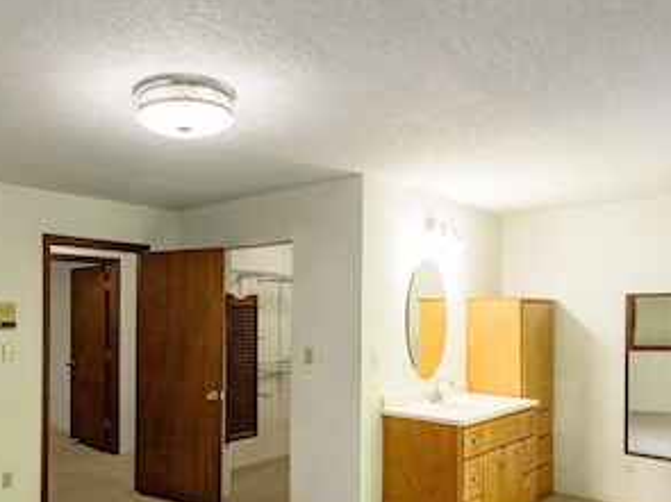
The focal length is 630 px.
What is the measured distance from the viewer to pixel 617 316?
203 inches

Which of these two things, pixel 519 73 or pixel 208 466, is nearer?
pixel 519 73

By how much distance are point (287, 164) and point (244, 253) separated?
2.30 metres

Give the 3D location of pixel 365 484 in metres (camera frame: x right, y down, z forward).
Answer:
(0.17, 1.47, 3.86)

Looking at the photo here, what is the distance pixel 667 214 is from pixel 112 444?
17.0 feet

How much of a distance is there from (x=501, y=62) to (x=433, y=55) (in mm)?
259

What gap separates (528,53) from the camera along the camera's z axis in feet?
7.60

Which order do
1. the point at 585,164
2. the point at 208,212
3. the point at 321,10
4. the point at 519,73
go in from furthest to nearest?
the point at 208,212, the point at 585,164, the point at 519,73, the point at 321,10

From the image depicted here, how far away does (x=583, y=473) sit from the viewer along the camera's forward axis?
514 centimetres

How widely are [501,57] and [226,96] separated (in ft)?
3.21

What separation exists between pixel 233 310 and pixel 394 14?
3.94 metres

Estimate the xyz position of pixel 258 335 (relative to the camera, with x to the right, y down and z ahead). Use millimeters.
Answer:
(-769, 818, 5938)

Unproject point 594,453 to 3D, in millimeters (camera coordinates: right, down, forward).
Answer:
(1961, 1595, 5109)

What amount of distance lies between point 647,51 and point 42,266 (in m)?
3.63

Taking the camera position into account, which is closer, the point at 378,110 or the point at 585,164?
the point at 378,110

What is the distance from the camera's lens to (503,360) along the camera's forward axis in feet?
16.2

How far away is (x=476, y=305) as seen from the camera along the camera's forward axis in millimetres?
5151

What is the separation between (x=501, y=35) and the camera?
2.16 meters

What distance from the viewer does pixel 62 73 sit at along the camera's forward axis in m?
2.24

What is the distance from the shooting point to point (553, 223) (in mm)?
5501

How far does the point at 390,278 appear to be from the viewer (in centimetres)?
426

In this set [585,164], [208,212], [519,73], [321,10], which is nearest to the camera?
[321,10]

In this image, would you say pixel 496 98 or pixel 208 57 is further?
pixel 496 98
